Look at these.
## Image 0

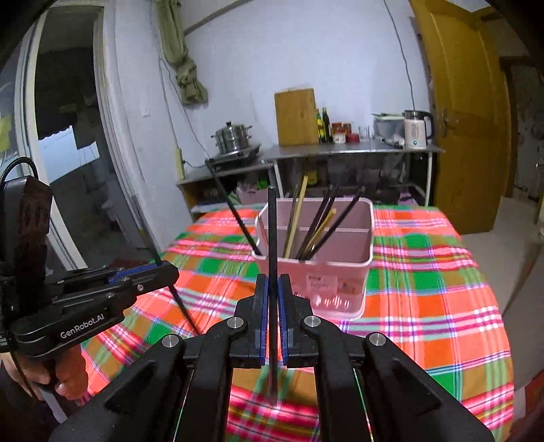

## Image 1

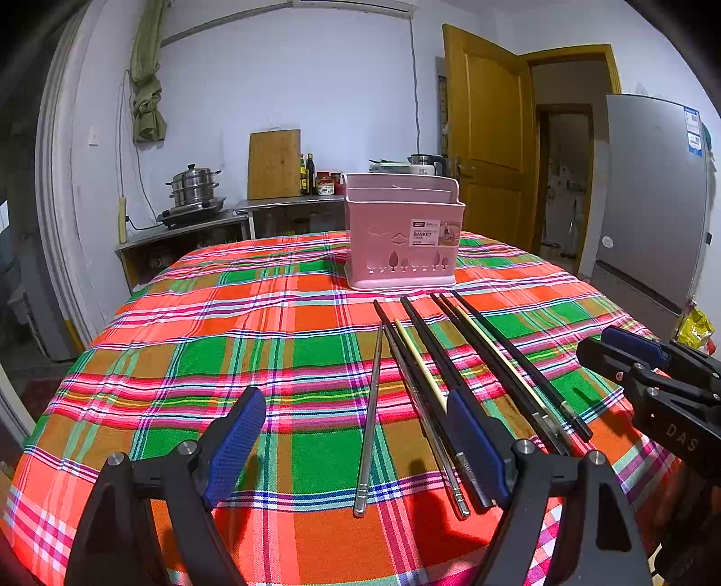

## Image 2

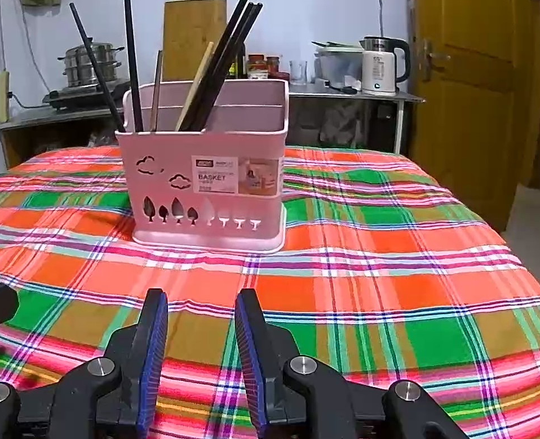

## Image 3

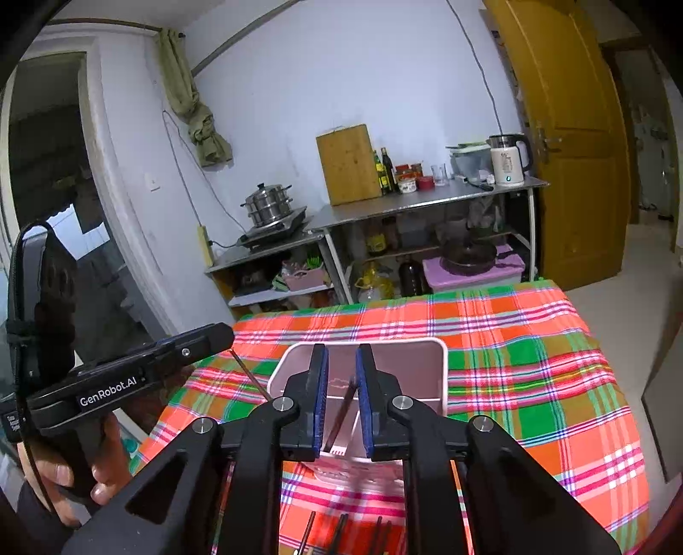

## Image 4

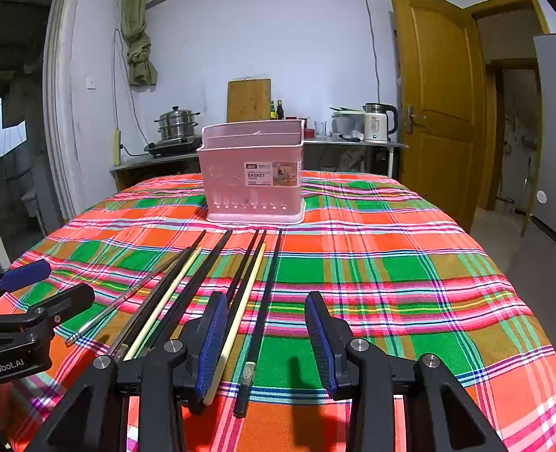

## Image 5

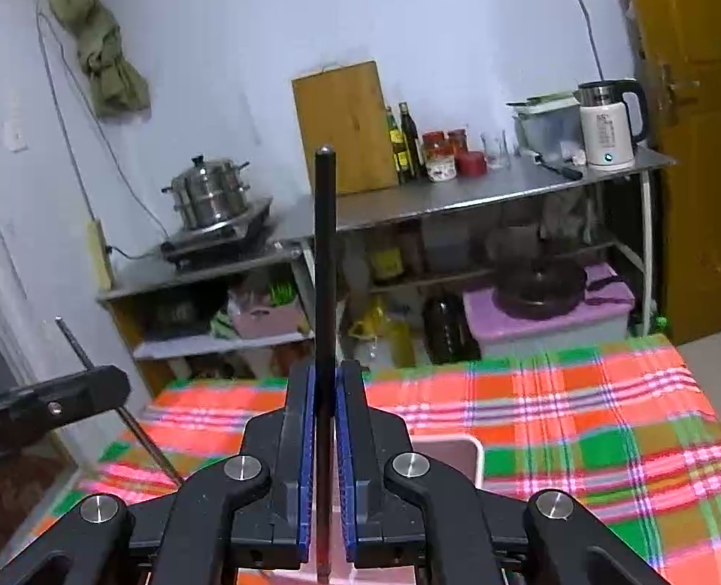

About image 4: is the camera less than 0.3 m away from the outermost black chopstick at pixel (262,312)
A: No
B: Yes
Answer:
B
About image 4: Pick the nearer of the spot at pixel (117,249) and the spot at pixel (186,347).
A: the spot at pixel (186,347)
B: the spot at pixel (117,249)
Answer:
A
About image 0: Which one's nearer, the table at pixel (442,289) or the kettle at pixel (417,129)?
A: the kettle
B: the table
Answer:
B
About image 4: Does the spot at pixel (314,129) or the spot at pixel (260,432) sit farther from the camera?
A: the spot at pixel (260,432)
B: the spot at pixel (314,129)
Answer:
B
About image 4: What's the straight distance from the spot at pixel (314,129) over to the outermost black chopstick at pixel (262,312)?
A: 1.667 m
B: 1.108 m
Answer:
A
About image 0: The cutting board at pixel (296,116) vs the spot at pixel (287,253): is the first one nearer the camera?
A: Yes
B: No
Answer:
B
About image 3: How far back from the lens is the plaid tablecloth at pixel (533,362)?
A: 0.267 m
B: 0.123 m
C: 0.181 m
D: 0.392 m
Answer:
A
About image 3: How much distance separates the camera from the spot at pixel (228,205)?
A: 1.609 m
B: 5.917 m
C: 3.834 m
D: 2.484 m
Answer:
A
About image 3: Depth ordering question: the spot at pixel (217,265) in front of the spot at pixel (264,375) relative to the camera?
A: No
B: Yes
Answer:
A
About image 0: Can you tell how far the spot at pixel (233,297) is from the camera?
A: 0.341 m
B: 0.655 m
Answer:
A
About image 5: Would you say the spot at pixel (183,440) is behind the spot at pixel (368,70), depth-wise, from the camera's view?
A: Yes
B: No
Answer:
B
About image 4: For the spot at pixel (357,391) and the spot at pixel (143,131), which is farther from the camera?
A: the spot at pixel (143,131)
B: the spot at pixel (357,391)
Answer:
A
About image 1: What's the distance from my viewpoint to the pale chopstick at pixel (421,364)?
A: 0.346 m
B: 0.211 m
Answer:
B
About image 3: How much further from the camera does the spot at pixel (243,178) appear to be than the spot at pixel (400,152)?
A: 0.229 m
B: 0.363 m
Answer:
A
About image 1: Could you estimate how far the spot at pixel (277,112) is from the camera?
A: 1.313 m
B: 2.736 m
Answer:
A
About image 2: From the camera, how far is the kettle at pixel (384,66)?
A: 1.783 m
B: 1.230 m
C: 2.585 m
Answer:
B
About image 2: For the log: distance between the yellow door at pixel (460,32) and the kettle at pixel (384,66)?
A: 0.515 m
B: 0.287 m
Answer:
A
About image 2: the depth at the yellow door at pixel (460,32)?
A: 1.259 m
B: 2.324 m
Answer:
A
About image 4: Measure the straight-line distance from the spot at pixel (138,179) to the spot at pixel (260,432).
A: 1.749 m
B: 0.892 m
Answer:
A
